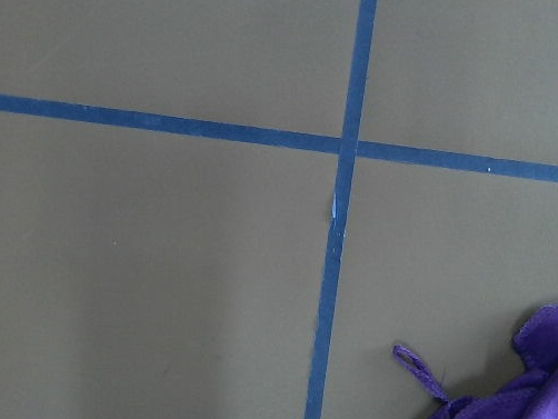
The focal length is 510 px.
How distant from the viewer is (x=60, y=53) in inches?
12.24

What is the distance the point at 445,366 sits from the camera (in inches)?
12.47

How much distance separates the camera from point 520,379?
0.309m

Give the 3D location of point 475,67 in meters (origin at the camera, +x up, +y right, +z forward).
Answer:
(0.087, 0.119, 0.310)

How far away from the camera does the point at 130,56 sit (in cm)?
31.1

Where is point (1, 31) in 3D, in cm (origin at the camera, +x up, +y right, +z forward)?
(10.7, -16.6, 31.1)

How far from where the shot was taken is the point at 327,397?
317mm

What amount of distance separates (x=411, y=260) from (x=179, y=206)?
146 mm

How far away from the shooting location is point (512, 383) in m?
0.310

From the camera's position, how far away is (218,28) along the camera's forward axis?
310mm

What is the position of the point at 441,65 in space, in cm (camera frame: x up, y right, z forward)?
(8.8, 9.9, 31.0)

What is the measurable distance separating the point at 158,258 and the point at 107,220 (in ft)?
0.126

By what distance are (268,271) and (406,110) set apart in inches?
5.09

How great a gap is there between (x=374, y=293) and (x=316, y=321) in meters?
0.039

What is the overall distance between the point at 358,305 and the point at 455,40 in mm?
172

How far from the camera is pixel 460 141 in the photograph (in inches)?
12.26

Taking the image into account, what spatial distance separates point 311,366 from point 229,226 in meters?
0.100

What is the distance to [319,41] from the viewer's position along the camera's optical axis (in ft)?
1.017
